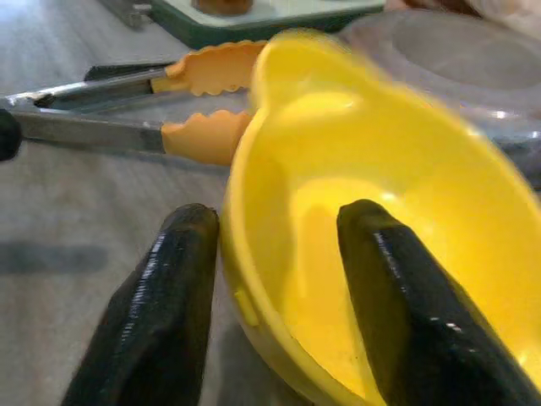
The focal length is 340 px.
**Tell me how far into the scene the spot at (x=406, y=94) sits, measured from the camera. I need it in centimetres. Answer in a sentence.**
Seen from the camera, the spot at (x=406, y=94) lies at a depth of 14.2 centimeters.

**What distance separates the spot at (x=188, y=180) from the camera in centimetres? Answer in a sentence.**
Seen from the camera, the spot at (x=188, y=180) lies at a depth of 16.5 centimeters.

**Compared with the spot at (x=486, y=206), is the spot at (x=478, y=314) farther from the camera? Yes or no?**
no

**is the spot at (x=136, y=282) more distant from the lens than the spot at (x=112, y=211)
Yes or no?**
no

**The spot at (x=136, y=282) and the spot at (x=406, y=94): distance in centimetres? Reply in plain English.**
Straight-line distance, the spot at (x=136, y=282) to the spot at (x=406, y=94): 12.7 centimeters.

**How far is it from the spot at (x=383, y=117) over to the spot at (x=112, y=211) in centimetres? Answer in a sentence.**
The straight-line distance between the spot at (x=383, y=117) and the spot at (x=112, y=211) is 12.4 centimeters.

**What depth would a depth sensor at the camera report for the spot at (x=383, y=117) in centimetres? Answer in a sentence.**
The range from the camera to the spot at (x=383, y=117) is 14.9 centimeters.

